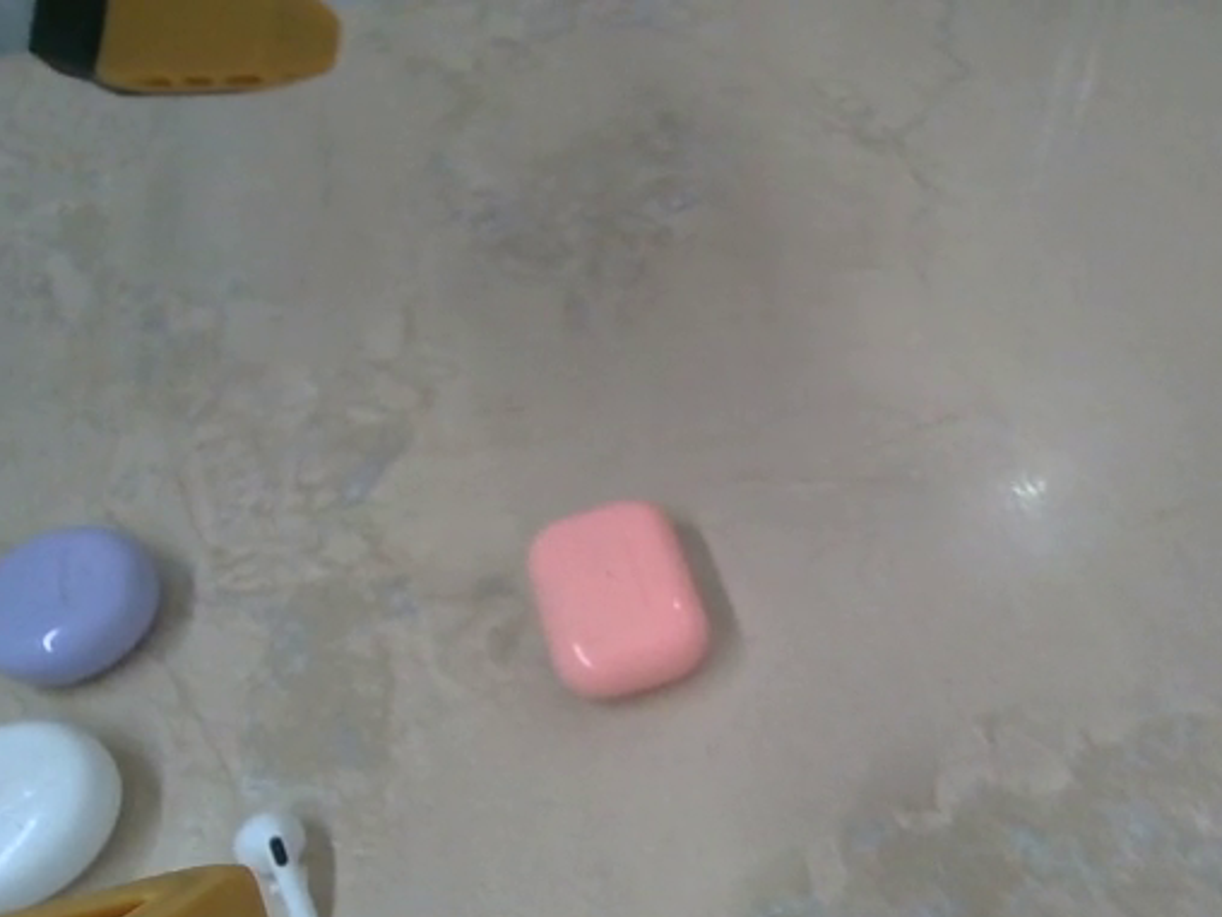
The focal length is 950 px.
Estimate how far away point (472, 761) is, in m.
0.259
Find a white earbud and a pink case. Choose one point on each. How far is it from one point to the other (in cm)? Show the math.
White earbud: pixel (273, 841), depth ~ 23.4 cm
Pink case: pixel (626, 624), depth ~ 25.9 cm
Difference across the image ~ 10.0 cm
Depth difference = 25.9 - 23.4 = 2.5 cm
Straight-line distance = sqrt(difference across the image**2 + depth difference**2) = sqrt(10.0**2 + 2.5**2) = 10.3 cm
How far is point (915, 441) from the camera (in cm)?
32.0
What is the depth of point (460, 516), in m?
0.306
